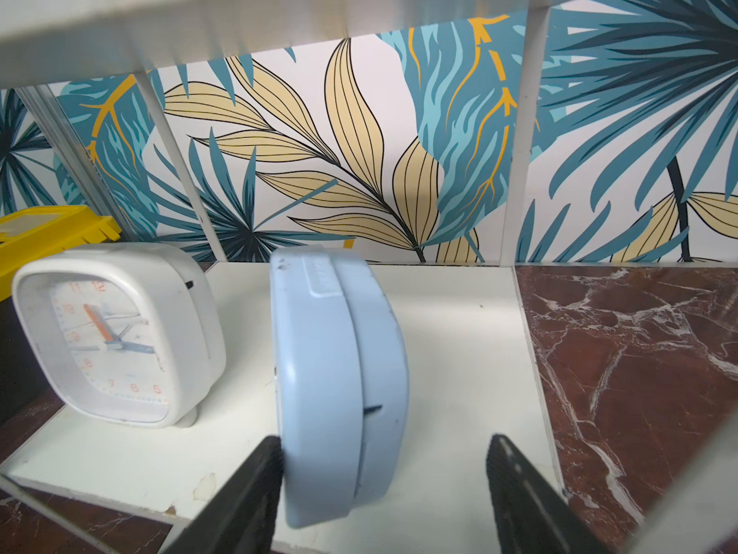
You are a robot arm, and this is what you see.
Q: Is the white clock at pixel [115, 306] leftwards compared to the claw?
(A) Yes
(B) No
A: A
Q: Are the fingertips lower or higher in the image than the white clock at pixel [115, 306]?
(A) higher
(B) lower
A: B
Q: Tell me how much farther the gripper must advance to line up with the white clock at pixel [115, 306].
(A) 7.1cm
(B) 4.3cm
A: A
